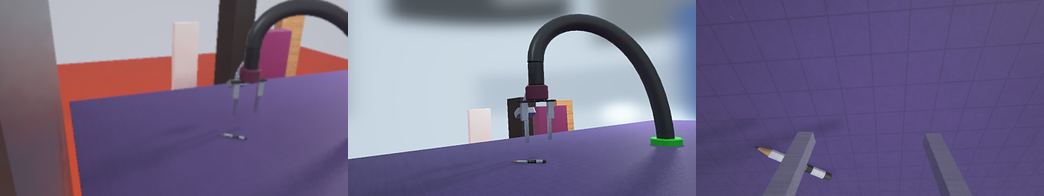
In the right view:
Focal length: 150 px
Operator: how far from the pencil located at (808, 167) are the gripper tips right now
A rough figure will do.
Robot: 11 centimetres
